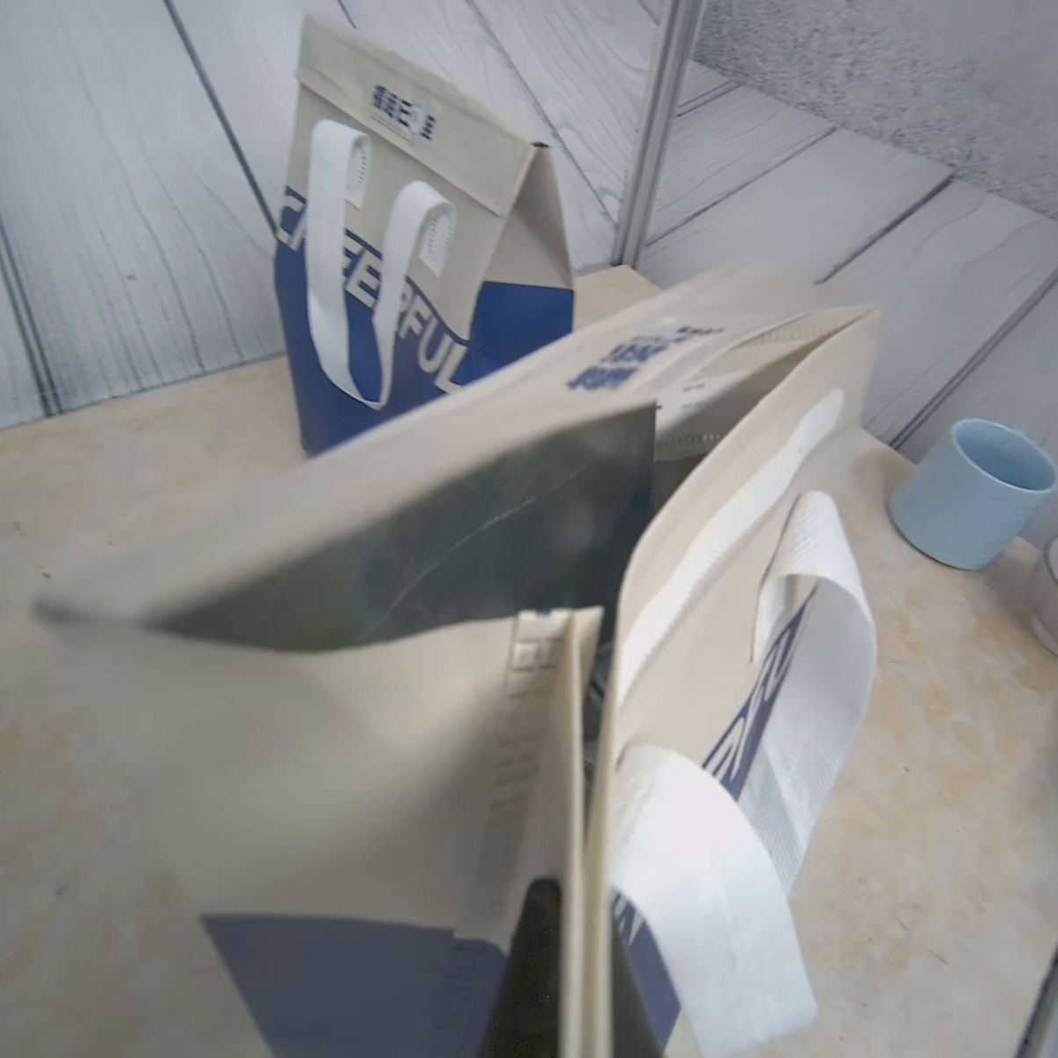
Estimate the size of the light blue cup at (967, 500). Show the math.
Actual size ≈ 12.6 cm
Opposite edges: (924, 553), (1021, 435)
Apparent size = √((1021 - 924)² + (553 - 435)²) = 153 px
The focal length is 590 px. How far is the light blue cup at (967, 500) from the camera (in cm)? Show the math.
Depth = focal length · actual size / apparent size = 590 · 12.6 / 153 = 48.6 cm
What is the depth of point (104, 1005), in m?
0.247
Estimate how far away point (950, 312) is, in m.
0.586
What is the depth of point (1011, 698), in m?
0.446
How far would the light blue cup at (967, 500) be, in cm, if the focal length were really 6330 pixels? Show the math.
Depth = focal length · actual size / apparent size = 6330 · 12.6 / 153 = 521.3 cm
